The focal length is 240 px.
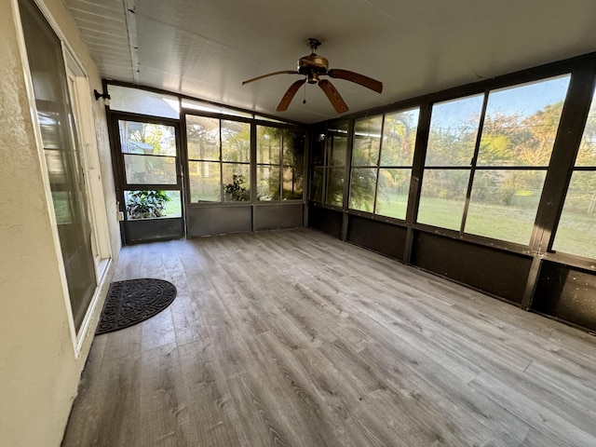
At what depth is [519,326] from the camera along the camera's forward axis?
90.0 inches

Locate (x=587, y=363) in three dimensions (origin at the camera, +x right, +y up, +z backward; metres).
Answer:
(2.21, -1.07, -1.85)

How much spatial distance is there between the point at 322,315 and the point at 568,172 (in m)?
2.65

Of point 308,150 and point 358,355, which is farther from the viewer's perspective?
point 308,150

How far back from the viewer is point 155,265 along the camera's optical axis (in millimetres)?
3318

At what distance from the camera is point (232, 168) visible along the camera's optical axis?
192 inches

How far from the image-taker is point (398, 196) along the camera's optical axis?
3863 millimetres

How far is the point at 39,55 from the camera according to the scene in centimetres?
144

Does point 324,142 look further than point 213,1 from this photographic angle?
Yes

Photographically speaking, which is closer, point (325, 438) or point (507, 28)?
point (325, 438)

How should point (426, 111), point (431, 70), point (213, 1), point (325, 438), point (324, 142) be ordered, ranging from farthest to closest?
point (324, 142) → point (426, 111) → point (431, 70) → point (213, 1) → point (325, 438)

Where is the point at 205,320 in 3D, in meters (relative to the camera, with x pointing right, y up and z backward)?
(-0.83, -0.88, -2.17)

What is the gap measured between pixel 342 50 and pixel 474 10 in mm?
1054

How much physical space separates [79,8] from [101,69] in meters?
1.50

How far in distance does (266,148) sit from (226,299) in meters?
3.59

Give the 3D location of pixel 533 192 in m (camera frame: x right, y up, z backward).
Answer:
(2.44, 0.32, -2.51)

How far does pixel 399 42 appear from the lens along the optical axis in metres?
2.14

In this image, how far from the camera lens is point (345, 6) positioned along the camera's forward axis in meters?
1.75

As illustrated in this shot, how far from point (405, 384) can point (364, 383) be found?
271 millimetres

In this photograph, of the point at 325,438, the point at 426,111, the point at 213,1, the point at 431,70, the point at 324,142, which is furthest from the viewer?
the point at 324,142

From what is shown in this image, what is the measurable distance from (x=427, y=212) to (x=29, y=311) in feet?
12.8

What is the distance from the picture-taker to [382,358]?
1.82 meters

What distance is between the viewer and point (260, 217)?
5430 mm
